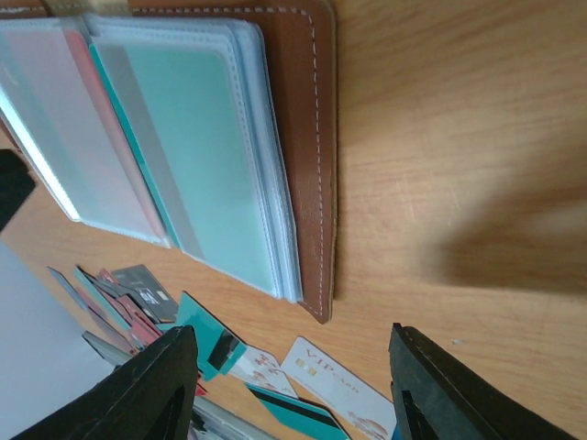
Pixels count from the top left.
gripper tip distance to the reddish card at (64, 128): 11.9 centimetres
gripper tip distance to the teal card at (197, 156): 6.1 centimetres
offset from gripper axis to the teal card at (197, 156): left: 2.9 centimetres, up: 4.1 centimetres
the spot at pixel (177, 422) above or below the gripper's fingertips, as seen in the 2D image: below
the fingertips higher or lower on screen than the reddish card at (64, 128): lower
